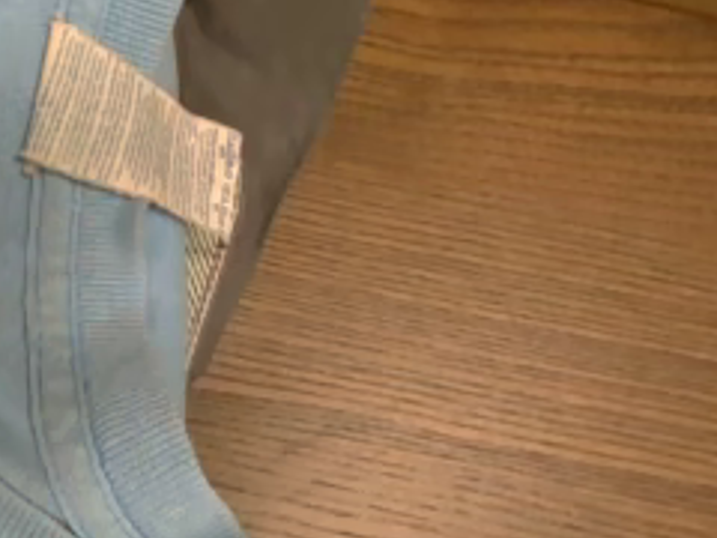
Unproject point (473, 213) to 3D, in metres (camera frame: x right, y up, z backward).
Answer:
(0.037, 0.018, -0.343)

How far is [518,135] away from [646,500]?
0.428ft

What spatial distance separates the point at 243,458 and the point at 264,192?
0.086 meters

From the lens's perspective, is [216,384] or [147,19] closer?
[147,19]

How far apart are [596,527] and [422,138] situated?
142mm

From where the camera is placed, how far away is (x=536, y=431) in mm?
334

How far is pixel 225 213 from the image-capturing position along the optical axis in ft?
0.675

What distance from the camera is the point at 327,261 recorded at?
0.328 metres

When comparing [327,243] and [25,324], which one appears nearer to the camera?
[25,324]

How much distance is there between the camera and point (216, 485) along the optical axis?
306mm

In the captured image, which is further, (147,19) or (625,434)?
(625,434)

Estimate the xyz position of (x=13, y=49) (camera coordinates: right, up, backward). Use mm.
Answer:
(-67, 43, -183)

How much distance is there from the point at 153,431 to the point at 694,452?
0.229m

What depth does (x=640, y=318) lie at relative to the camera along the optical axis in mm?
350

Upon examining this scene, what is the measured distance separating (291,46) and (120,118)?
0.371 ft

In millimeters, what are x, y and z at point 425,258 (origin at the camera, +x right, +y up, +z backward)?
(21, 3, -336)

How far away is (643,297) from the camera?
352mm

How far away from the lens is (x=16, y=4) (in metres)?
0.184

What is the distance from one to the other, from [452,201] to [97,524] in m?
0.201

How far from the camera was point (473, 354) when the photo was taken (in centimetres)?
33.4

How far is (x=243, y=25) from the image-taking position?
0.934 ft
